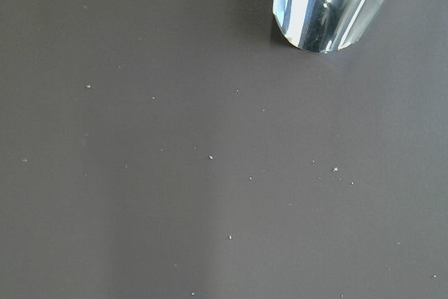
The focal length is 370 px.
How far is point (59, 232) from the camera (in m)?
0.328
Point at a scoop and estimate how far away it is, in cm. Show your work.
Position in the image: (327, 12)
Edge pixels: (275, 18), (372, 18)
Apparent span = 372 - 275 = 97 px
Real span: about 7.1 cm
Depth = focal length * real span / apparent span = 370 * 7.1 / 97 = 27.1 cm
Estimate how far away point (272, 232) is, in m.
0.315
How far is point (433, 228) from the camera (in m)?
0.306
